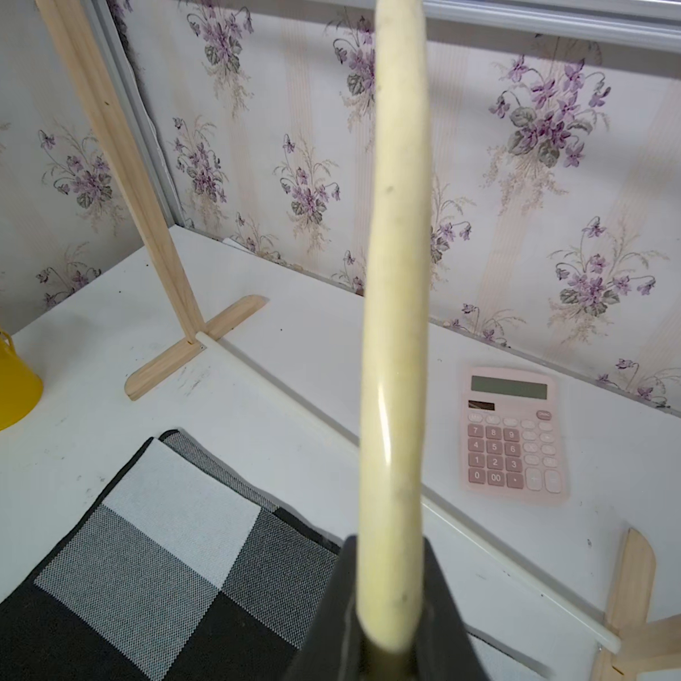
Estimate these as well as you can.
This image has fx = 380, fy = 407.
Would the pink calculator have to move rightward in the picture to reach its centre?
(A) no (B) yes
-> A
If you push the pink calculator toward the centre of the photo, on which side of it are you, right or left?
(A) right (B) left
-> A
